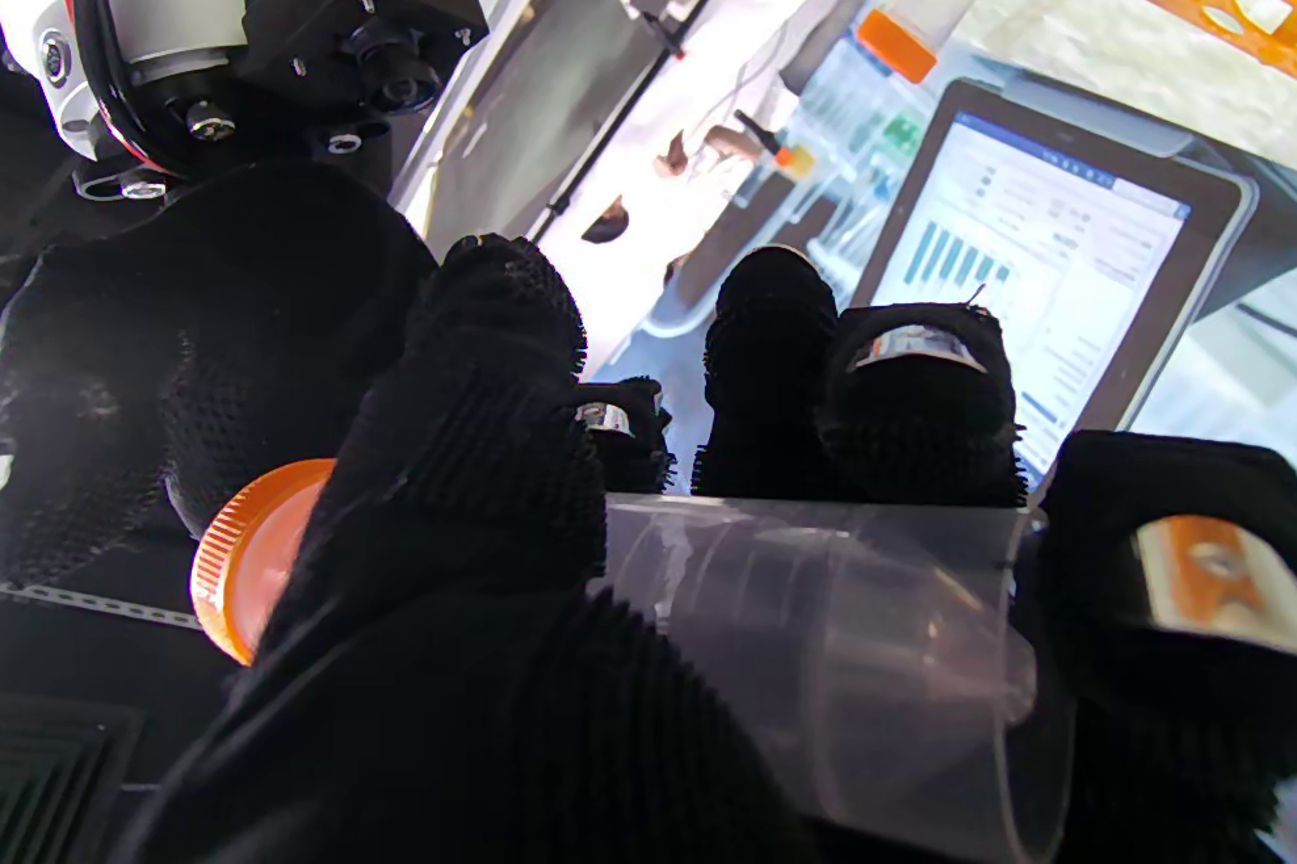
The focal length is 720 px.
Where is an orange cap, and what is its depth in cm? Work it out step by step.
Location: (881, 34)
Opposite edges: (863, 19), (927, 72)
Size in the image = sqrt((927 - 863)^2 + (72 - 19)^2) = 83 px
Actual size: about 3.2 cm
Distance from the camera = focal length * actual size / size in the image = 720 * 3.2 / 83 = 27.8 cm
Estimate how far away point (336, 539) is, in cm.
6.4
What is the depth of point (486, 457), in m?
0.071
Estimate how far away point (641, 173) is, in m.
1.347
